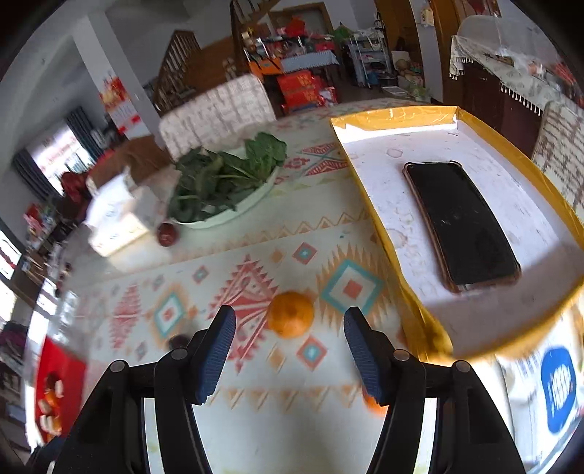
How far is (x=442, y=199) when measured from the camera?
17.2 cm

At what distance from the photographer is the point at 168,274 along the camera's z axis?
0.25 metres

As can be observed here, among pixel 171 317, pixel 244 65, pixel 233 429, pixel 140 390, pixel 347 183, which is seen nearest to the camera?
pixel 140 390

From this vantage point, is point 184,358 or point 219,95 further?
point 219,95

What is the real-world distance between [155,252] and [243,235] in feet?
0.49

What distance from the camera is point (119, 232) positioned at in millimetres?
310

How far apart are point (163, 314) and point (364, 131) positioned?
35.8 cm

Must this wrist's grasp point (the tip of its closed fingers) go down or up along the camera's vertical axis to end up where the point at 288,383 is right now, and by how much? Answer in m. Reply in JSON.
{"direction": "down", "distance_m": 0.056}

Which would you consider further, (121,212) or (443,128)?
(121,212)

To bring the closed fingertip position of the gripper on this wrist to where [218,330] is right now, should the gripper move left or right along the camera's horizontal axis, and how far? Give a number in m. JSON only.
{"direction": "left", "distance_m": 0.032}

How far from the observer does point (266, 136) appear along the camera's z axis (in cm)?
23.6

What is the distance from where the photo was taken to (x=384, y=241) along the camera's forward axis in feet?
0.43

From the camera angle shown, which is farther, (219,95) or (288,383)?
(219,95)

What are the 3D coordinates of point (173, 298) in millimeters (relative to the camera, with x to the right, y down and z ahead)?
(-127, 51, 221)

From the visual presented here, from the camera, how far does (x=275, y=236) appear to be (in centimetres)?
22.9

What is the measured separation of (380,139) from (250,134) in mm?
298

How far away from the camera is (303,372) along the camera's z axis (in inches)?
5.54

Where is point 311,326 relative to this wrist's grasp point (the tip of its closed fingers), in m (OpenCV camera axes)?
(0.016, 0.020, 0.031)

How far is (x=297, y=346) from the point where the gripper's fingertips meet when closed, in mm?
42

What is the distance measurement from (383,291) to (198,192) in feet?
0.77

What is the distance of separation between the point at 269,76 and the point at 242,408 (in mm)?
2575

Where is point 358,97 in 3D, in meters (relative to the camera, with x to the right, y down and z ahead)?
(0.943, -2.062, 2.377)

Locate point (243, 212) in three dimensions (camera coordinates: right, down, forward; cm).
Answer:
(-5.4, -4.8, 26.5)

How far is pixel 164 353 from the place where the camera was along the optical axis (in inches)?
7.13

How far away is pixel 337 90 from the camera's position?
2.65 meters

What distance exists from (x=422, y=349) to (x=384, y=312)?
53 mm

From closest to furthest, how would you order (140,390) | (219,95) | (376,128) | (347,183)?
(140,390) < (347,183) < (376,128) < (219,95)
